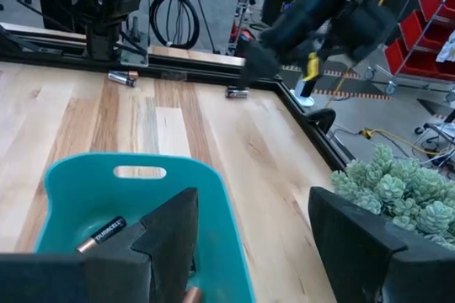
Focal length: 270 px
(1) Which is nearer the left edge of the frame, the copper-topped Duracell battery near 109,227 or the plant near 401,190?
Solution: the copper-topped Duracell battery
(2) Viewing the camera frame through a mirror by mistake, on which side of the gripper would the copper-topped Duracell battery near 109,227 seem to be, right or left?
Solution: right
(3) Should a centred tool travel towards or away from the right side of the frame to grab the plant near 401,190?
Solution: towards
